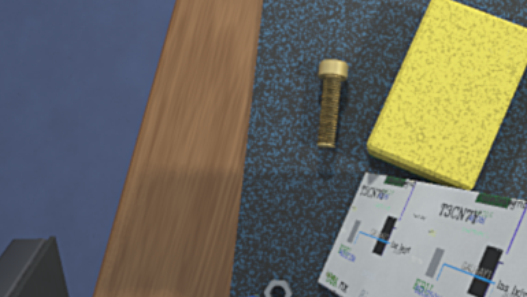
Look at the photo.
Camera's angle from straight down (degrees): 15
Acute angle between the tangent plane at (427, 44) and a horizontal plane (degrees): 0
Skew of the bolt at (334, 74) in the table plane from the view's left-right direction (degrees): 83
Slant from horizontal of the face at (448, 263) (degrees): 59
